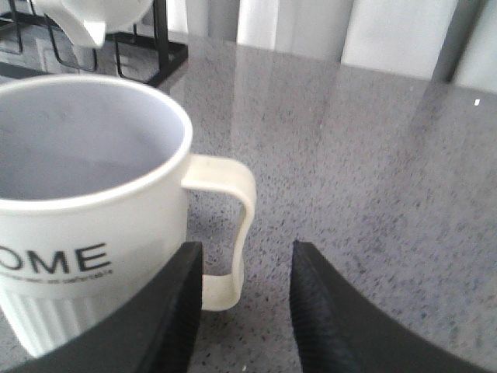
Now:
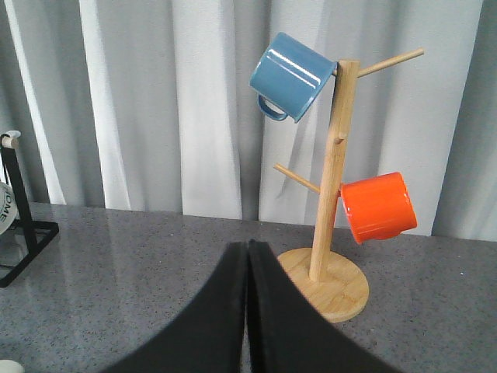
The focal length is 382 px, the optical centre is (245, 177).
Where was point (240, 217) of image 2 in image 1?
[429, 76]
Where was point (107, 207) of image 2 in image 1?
[243, 43]
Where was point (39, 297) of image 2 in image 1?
hidden
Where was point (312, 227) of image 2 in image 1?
out of view
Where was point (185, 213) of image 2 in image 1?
[347, 62]
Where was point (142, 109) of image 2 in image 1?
out of view
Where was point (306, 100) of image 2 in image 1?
out of view
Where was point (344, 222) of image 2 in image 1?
out of view
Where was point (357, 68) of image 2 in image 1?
out of view
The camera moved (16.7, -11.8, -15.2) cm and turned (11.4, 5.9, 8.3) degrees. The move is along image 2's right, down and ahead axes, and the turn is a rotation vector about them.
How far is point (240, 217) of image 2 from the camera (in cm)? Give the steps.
In image 1: (429, 76)
Lens distortion: small
Without the rotation = (429, 76) rotated by (-11.4, -5.9, -8.3) degrees = (367, 136)
Shift in x = 367 − 240 = 127 px
Pixels from centre = 367 − 245 = 122 px
Depth = (focal length × move right − pixels from centre × move ahead) ÷ shift = (382 × 16.7 − 122 × (-15.2)) ÷ 127 = (6379.4 − (-1854.4)) ÷ 127 = 8233.8 ÷ 127 = 64.8 cm
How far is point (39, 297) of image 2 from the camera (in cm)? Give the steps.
In image 1: hidden, so can't triangulate
Estimated depth ≈ 47.4 cm
